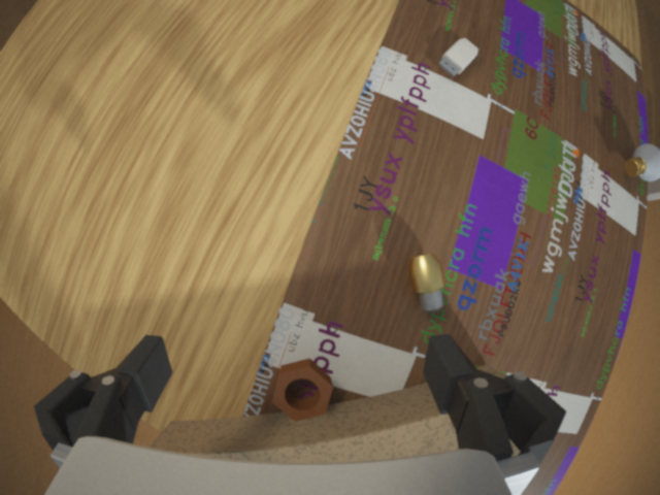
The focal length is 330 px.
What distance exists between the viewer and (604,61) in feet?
0.74

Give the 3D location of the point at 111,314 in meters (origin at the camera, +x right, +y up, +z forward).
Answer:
(-0.148, -0.045, 0.188)

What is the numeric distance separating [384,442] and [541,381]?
146mm

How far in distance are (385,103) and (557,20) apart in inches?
9.31

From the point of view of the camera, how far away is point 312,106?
0.20 metres

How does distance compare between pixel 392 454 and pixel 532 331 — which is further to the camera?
pixel 532 331

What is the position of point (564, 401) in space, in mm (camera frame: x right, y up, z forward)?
(195, -128, 207)

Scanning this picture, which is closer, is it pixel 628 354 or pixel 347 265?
pixel 347 265

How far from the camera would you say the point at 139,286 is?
19.1 centimetres

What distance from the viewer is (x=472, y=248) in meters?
0.21

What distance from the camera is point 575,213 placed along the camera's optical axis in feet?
0.70

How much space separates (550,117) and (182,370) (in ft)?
1.10

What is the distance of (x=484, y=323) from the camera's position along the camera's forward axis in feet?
0.67

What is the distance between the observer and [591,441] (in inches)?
46.30

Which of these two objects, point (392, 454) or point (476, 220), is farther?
point (476, 220)

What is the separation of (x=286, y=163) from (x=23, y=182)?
22.5cm

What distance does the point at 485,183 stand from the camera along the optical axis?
208 millimetres
